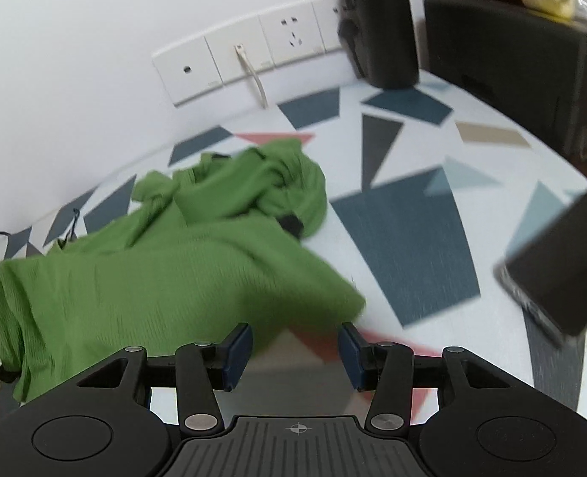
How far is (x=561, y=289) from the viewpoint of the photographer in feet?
0.51

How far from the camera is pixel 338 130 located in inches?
14.71

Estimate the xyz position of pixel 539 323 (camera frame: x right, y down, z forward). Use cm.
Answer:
(16.2, 5.3, 15.7)

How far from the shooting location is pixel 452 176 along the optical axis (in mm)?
270

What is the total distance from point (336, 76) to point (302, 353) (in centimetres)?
44.8

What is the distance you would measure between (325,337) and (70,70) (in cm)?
52.4

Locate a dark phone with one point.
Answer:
[572,267]

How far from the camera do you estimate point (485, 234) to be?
217 millimetres

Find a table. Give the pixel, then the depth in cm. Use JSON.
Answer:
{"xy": [416, 230], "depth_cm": 23.9}

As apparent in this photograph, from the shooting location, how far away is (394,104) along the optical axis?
0.39 metres

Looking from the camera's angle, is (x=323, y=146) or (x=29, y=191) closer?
(x=323, y=146)

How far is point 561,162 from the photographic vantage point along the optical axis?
0.24 m

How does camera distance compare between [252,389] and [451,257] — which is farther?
[451,257]

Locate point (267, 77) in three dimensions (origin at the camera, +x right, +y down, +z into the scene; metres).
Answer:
(-0.041, -0.256, 0.459)

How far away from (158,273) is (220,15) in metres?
0.40

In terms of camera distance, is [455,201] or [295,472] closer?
[295,472]

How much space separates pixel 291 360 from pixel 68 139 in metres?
0.52

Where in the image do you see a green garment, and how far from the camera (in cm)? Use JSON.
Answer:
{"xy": [173, 267], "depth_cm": 19.2}

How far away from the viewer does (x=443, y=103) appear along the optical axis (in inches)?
14.45

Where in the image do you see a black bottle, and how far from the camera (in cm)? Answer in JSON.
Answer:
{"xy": [380, 23], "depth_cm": 35.5}

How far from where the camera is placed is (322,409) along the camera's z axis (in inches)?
6.62
